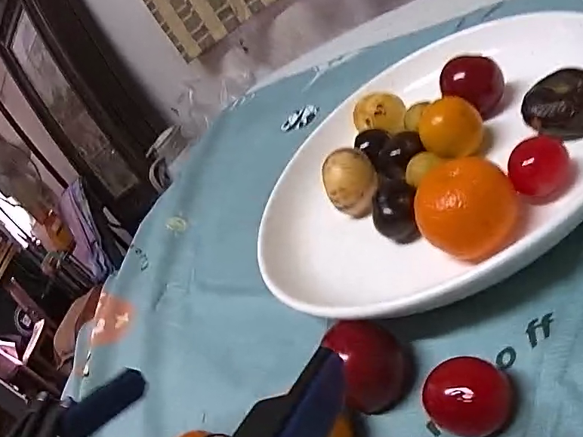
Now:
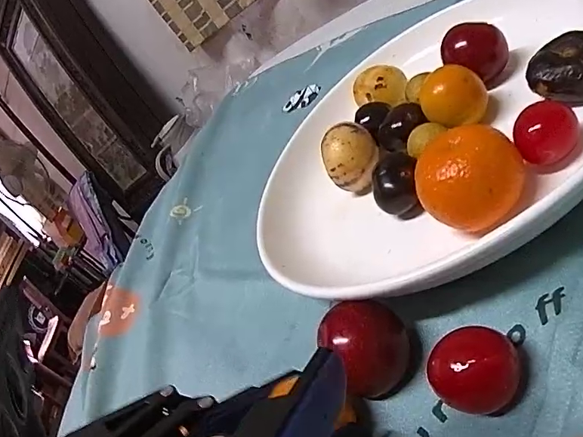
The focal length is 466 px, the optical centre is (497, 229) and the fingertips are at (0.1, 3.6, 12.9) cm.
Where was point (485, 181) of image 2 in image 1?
[481, 212]
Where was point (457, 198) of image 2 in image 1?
[454, 226]
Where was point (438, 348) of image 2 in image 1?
[432, 373]
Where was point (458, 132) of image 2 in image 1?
[456, 164]
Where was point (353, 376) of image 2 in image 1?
[350, 389]
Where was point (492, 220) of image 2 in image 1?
[486, 248]
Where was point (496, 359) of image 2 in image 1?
[486, 383]
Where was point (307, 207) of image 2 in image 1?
[307, 228]
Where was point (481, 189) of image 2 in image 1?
[477, 219]
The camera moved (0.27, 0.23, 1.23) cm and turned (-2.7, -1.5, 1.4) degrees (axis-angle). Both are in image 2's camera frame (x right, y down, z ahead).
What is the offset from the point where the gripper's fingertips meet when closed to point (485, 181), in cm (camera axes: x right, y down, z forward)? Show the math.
Match in image 1: (481, 212)
Lens distortion: small
Corrected for the turn = (481, 212) rotated by (2.7, 1.5, -1.4) degrees = (492, 190)
Parallax in y = 190 - 181 = 9 px, too small to triangulate
Depth by eye ≈ 18.0 cm
Right of the camera = (x - centre x) * depth / focal length = (485 - 497) * 18.0 / 466 = -0.5 cm
Down from the camera = (y - centre y) * depth / focal length = (181 - 229) * 18.0 / 466 = -1.9 cm
Offset = (right, down, depth) - fingertips = (-0.5, -1.9, 18.0) - (0.1, 3.6, 12.9) = (-0.6, -5.5, 5.1) cm
Would closing now pinch that exact spot? no
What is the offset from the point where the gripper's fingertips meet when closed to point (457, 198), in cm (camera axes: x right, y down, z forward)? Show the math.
Match in image 1: (454, 226)
Lens distortion: small
Corrected for the turn = (454, 226) rotated by (2.7, 1.5, -1.4) degrees = (466, 205)
Parallax in x = 466 - 457 = 9 px, too small to triangulate
Depth by eye ≈ 18.3 cm
Right of the camera = (x - centre x) * depth / focal length = (457 - 497) * 18.3 / 466 = -1.6 cm
Down from the camera = (y - centre y) * depth / focal length = (198 - 229) * 18.3 / 466 = -1.2 cm
Offset = (right, down, depth) - fingertips = (-1.6, -1.2, 18.3) - (0.1, 3.6, 12.9) = (-1.7, -4.8, 5.4) cm
Would closing now pinch that exact spot? no
